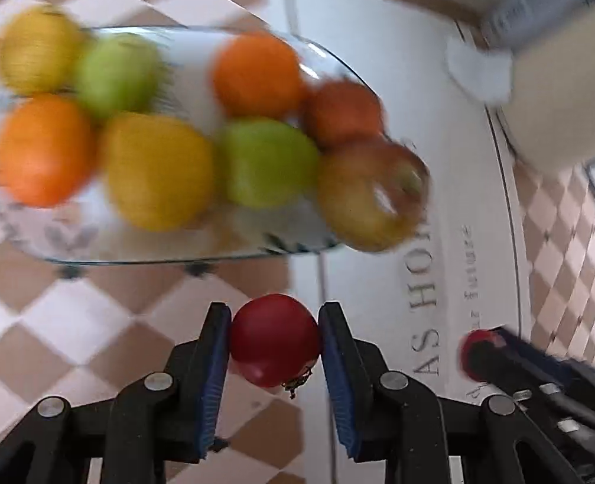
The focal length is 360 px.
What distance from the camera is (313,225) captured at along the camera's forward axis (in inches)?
9.89

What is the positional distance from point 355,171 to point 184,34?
0.17 metres

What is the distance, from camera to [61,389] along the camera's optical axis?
19.0 centimetres

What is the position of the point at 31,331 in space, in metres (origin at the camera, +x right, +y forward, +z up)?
(-0.174, 0.187, -0.063)

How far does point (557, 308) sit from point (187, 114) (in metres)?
0.47

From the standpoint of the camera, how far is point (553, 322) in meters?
0.37

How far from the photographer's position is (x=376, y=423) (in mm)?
71

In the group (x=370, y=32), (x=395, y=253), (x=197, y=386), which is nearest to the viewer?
(x=197, y=386)

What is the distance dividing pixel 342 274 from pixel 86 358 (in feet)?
0.63

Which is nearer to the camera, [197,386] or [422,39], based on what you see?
[197,386]

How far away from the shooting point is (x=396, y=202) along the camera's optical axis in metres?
0.19

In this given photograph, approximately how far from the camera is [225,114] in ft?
0.75

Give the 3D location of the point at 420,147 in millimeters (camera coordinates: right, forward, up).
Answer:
(116, 316, 86)

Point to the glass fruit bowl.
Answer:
(175,251)

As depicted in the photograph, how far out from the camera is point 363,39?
0.31 m

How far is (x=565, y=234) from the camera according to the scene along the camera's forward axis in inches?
15.72

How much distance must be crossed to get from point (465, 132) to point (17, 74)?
0.40 m

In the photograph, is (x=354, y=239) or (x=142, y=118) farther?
(x=354, y=239)

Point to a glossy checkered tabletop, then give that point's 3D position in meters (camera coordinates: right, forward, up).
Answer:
[81, 319], at (-0.139, 0.202, -0.053)
